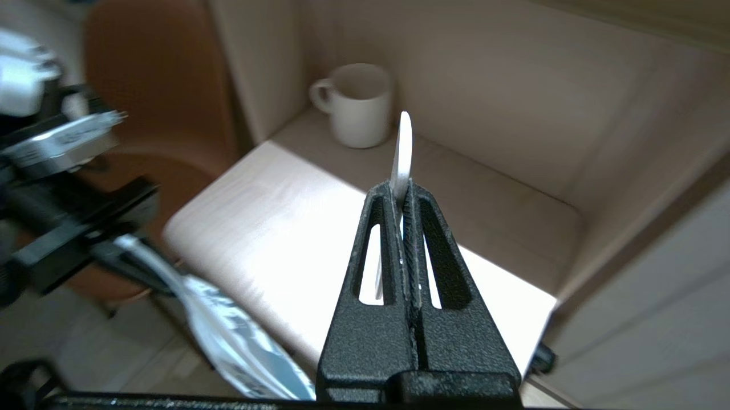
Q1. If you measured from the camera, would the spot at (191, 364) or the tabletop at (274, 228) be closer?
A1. The tabletop at (274, 228).

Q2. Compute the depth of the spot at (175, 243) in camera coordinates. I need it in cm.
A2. 50.1 cm.

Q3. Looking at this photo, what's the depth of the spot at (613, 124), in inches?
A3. 15.9 in.

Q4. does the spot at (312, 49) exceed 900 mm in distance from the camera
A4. No.

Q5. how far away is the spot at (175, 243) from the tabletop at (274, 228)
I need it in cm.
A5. 13.8 cm.

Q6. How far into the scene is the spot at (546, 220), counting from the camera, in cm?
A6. 49.0 cm.

